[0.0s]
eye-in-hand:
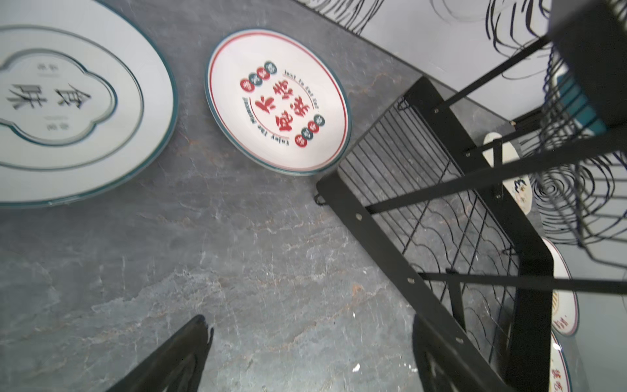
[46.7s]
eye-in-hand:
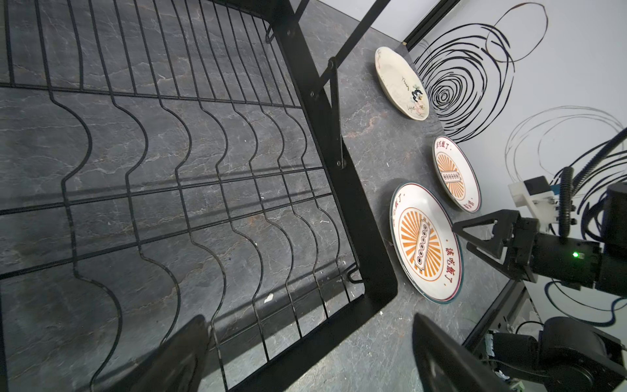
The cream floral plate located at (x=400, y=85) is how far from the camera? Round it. About 0.56 m.
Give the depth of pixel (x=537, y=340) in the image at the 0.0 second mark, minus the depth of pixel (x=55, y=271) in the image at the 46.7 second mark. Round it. 0.19 m.
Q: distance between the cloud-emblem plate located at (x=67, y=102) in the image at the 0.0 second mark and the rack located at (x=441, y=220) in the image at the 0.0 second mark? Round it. About 0.48 m.
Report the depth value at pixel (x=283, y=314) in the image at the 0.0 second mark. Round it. About 0.24 m.
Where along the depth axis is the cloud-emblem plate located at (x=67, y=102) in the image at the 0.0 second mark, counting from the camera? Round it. About 0.20 m.
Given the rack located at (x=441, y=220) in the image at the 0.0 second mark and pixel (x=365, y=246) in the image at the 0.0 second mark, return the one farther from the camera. The rack located at (x=441, y=220) in the image at the 0.0 second mark.
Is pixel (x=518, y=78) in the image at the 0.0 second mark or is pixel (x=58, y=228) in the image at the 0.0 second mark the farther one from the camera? Pixel (x=518, y=78) in the image at the 0.0 second mark.
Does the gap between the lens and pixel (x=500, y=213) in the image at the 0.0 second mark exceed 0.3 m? Yes.
